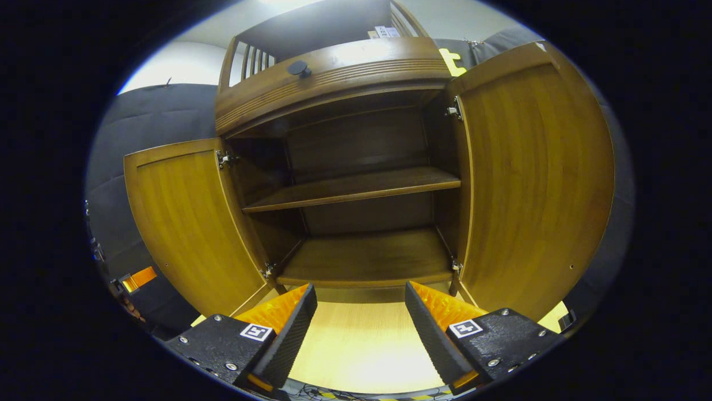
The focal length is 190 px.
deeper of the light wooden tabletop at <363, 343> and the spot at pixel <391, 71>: the light wooden tabletop at <363, 343>
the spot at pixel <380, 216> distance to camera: 69.7 cm
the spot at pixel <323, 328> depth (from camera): 38.3 cm
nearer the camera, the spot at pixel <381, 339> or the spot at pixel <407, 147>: the spot at pixel <381, 339>
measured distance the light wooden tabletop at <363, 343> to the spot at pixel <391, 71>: 66.5 cm
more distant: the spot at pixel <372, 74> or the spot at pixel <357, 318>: the spot at pixel <357, 318>
